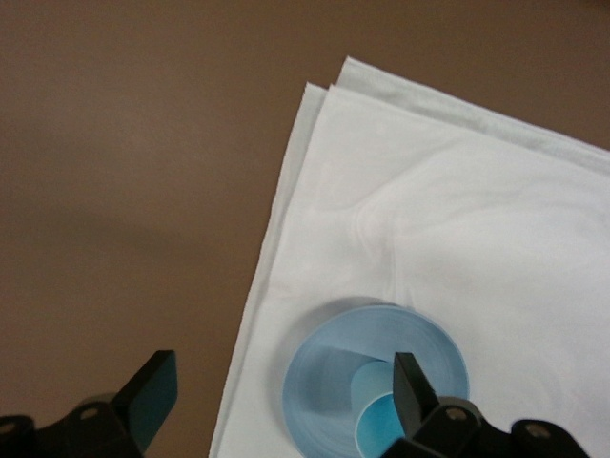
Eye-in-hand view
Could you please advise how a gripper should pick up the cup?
Gently, by its rim or sides
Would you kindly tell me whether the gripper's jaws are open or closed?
The gripper's jaws are open, with a wide gap between them.
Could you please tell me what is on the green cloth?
The cloth is actually white, and a blue plate with a cup is on it.
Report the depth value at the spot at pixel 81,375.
38.9 centimetres.
